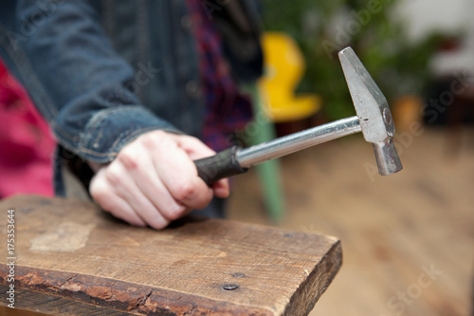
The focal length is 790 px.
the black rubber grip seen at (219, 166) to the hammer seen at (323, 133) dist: 10 cm
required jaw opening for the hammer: 9 cm
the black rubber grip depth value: 62 cm
